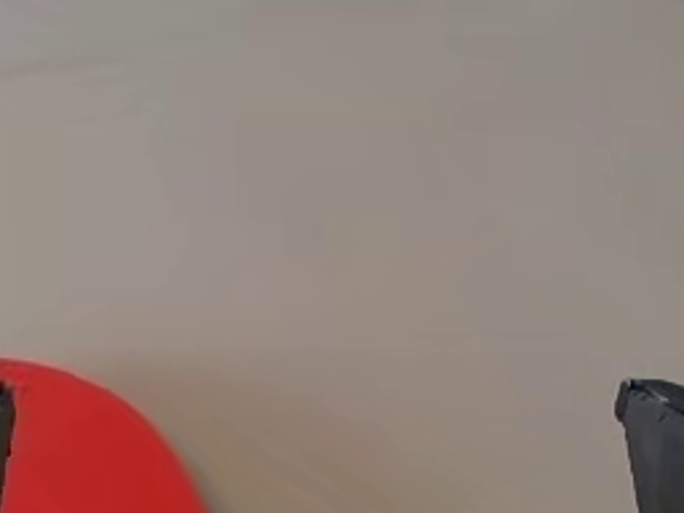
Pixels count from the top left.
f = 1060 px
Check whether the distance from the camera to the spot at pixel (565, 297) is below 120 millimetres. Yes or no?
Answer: no
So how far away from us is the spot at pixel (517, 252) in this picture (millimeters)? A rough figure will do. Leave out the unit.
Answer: 284
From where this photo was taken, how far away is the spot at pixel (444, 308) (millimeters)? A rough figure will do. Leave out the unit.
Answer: 264
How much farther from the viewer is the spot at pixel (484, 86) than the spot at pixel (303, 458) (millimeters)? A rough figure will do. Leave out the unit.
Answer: 150
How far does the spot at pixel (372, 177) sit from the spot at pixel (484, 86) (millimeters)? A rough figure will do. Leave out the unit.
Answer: 71
